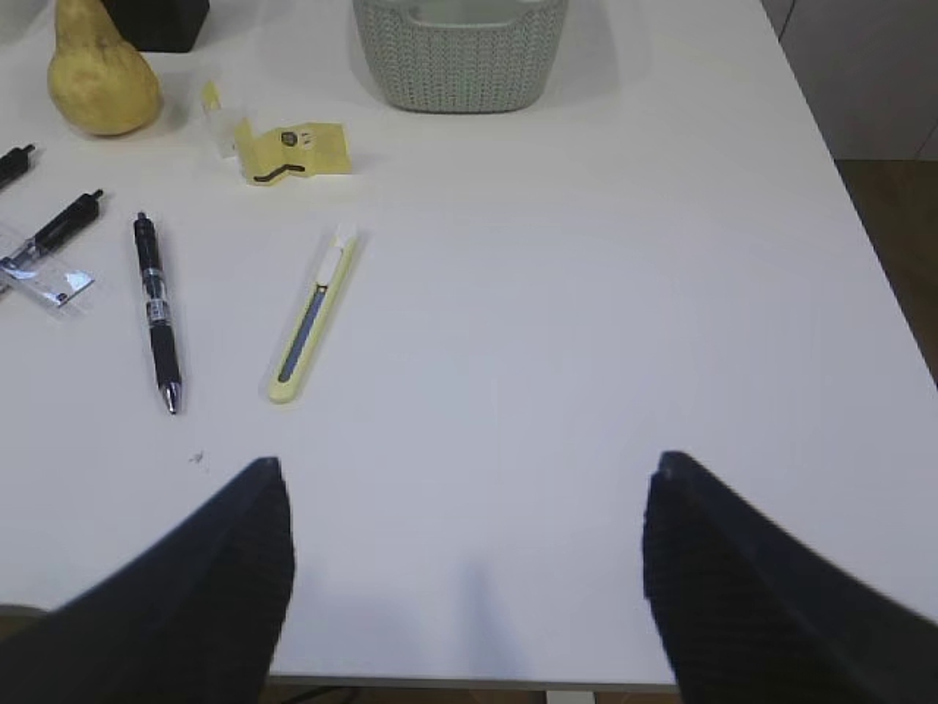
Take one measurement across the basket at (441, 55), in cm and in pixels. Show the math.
Real size: about 13.0 cm
Edges: (367, 56), (554, 56)
Size in pixels = 554 - 367 = 187 px
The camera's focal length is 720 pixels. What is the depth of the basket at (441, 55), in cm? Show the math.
Depth = focal length * real size / size in pixels = 720 * 13.0 / 187 = 50.1 cm
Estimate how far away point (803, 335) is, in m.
0.410
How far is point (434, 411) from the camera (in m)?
0.375
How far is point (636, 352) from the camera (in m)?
0.400
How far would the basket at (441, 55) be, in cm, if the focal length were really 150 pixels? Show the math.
Depth = focal length * real size / size in pixels = 150 * 13.0 / 187 = 10.4 cm
